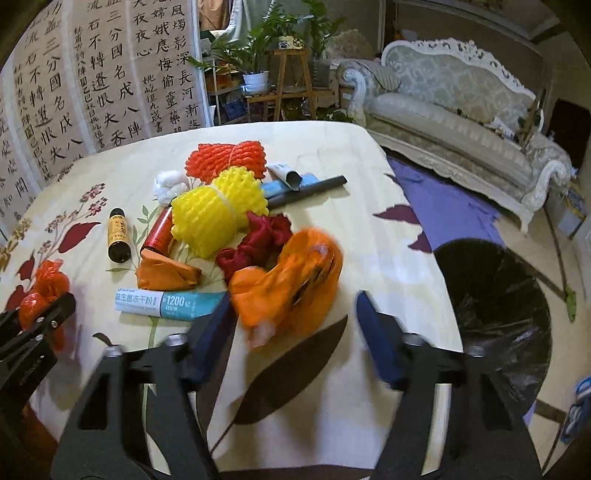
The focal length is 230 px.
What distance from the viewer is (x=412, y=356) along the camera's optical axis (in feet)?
0.214

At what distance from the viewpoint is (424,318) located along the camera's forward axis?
0.131m

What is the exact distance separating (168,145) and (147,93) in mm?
756

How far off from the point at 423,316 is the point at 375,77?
5.609ft

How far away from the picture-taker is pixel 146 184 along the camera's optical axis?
25.2 cm

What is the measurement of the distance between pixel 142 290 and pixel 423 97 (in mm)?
2199

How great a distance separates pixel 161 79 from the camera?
0.719 meters

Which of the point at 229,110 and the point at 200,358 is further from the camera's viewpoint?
the point at 229,110

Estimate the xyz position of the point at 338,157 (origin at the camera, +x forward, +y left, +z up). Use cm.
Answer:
(27.6, -5.4, 10.4)

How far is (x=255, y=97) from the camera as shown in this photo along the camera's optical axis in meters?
1.100

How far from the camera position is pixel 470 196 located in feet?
4.037

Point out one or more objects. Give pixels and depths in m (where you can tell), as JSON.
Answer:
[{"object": "black-lined trash bin", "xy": [495, 314]}, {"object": "dark red fabric wad", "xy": [258, 236], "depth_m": 0.145}, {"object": "crumpled orange plastic bag", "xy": [291, 280], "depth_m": 0.109}]

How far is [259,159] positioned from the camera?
0.209 m

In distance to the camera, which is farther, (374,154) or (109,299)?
(374,154)

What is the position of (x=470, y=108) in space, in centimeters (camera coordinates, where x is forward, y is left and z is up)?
(123.9, -144.5, 108.4)

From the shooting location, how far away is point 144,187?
24.8cm

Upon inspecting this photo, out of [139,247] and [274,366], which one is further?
[139,247]

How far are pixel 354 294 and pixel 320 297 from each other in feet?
0.121
